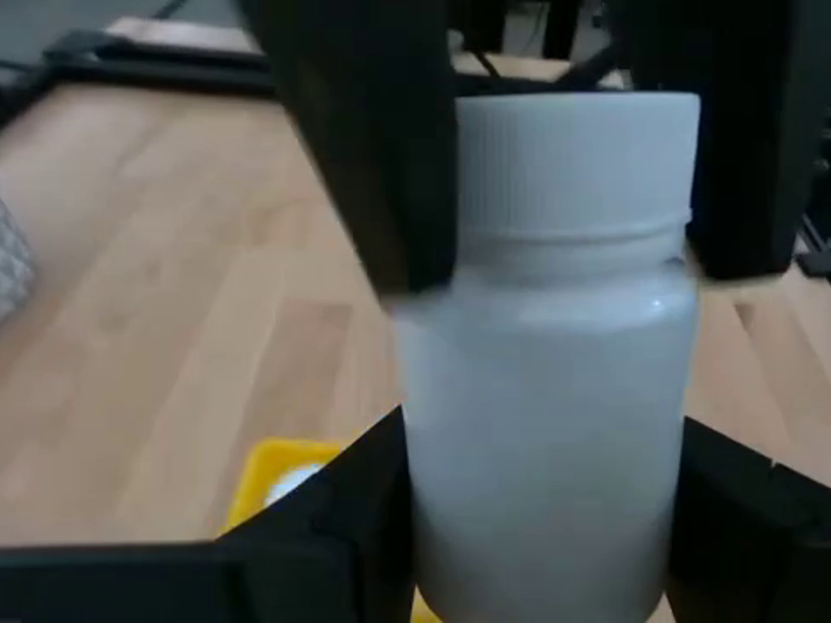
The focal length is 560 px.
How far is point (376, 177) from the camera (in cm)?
4.8
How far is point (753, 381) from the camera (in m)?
0.373
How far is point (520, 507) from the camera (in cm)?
6.7
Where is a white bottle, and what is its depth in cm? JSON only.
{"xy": [546, 348], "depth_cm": 6.0}
